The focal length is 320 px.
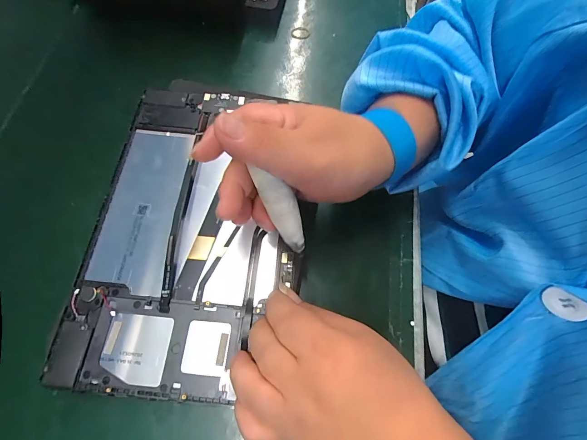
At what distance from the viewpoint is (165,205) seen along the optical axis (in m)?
0.246

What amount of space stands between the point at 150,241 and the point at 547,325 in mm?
258

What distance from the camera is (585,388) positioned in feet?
0.506

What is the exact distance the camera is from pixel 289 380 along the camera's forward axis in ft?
0.525

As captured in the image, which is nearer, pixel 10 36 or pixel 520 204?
pixel 520 204

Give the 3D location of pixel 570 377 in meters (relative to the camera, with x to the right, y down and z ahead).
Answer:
(0.142, 0.081, 0.162)

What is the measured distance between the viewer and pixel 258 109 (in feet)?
0.568

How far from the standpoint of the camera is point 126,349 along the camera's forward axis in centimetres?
20.5

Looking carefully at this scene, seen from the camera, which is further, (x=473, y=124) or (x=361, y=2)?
(x=361, y=2)

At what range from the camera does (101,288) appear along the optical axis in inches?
8.55

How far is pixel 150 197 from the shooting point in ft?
0.808

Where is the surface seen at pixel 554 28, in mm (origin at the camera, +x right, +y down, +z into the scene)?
(138, -101, 167)

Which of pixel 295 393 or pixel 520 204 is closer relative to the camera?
pixel 295 393

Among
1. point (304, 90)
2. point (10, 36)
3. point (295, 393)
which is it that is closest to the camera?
point (295, 393)

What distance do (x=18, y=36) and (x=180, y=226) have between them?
0.512 meters

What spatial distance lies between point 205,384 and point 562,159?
24.2 cm

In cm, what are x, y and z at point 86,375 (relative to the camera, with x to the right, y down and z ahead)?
(-13.0, 9.8, 19.8)

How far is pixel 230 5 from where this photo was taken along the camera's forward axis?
1.065 ft

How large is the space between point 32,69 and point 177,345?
0.596 m

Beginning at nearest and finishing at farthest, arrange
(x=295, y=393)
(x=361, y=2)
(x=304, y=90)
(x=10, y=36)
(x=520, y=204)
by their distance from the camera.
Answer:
(x=295, y=393)
(x=520, y=204)
(x=304, y=90)
(x=361, y=2)
(x=10, y=36)

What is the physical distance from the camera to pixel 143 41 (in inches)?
16.70

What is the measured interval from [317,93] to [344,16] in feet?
0.406
